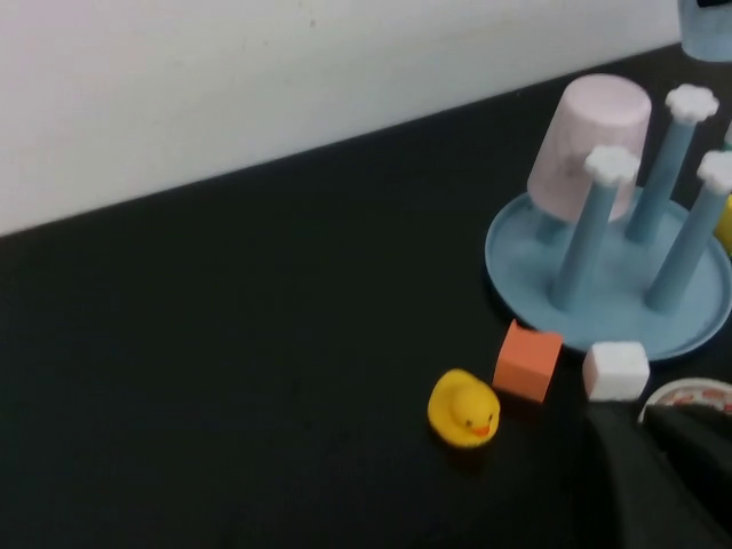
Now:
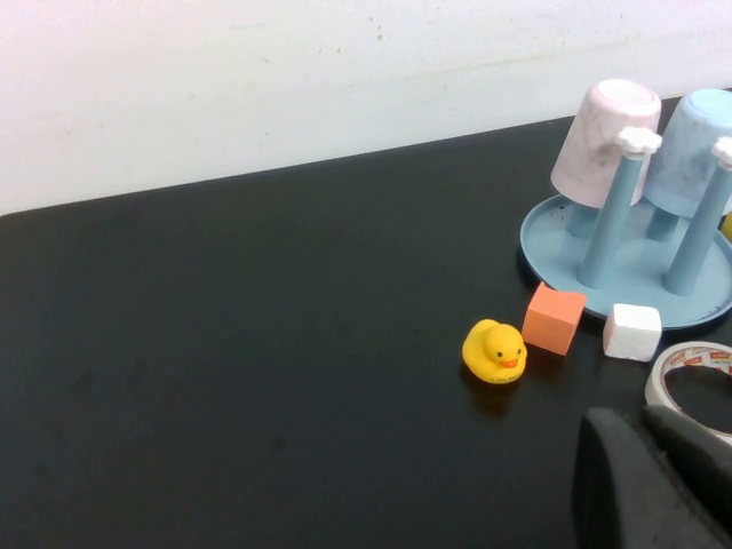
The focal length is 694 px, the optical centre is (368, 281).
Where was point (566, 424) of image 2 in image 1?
[547, 496]
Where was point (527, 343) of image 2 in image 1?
[500, 392]
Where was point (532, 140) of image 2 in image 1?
[496, 118]
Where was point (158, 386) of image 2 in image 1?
[82, 491]
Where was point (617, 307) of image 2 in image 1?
[597, 347]
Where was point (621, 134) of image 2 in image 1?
[592, 157]
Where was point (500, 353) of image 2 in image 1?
[469, 422]
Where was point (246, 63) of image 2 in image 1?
[158, 70]
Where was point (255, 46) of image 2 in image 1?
[167, 50]
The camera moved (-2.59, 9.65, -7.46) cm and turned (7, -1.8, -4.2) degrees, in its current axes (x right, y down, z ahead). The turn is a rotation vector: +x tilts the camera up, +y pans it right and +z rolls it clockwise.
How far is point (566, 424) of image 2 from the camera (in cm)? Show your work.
Same point in image 1: (547, 496)
Lens distortion: small
With the camera's turn undone = (547, 496) rotated by (-7, 1.8, 4.2) degrees = (559, 610)
Parallax in y = 610 - 424 = 186 px
Pixels from centre = 610 - 281 = 329 px
Depth = (focal length * move down - pixels from centre * move ahead) / parallax = (694 * 9.65 - 329 * (-7.46)) / 186 = (6697.1 - (-2454.34)) / 186 = 9151.44 / 186 = 49.2 cm
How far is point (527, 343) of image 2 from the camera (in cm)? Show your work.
Same point in image 1: (500, 392)
Lens distortion: small
With the camera's turn undone = (500, 392) rotated by (-7, 1.8, 4.2) degrees = (515, 493)
Parallax in y = 493 - 343 = 150 px
Pixels from centre = 493 - 281 = 212 px
Depth = (focal length * move down - pixels from centre * move ahead) / parallax = (694 * 9.65 - 212 * (-7.46)) / 150 = (6697.1 - (-1581.52)) / 150 = 8278.62 / 150 = 55.2 cm
